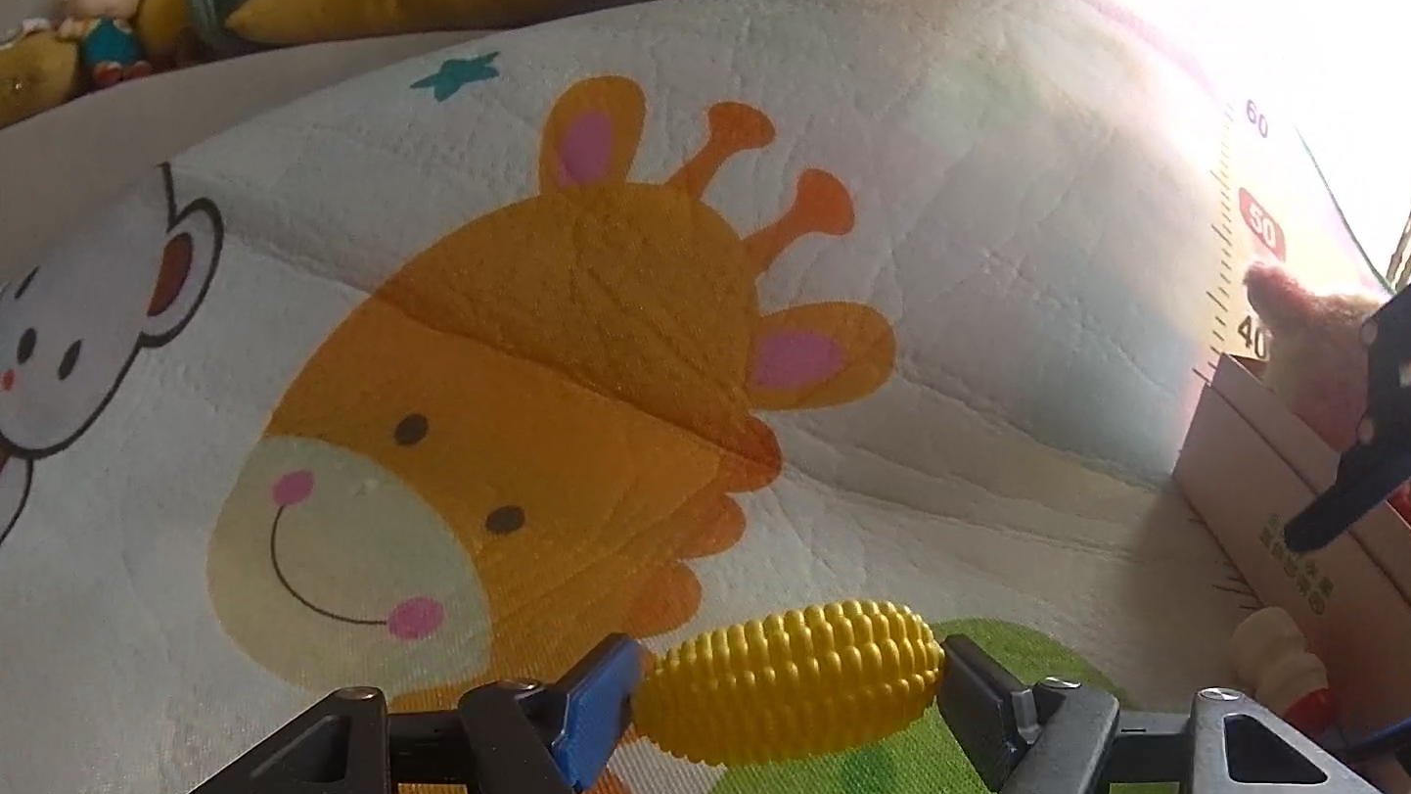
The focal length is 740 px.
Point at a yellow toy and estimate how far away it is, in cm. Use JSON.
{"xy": [818, 679], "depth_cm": 12.7}
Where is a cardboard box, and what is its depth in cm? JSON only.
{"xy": [1399, 635], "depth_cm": 16.5}
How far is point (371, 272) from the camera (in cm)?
26.0
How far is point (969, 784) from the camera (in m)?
0.168
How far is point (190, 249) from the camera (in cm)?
24.6
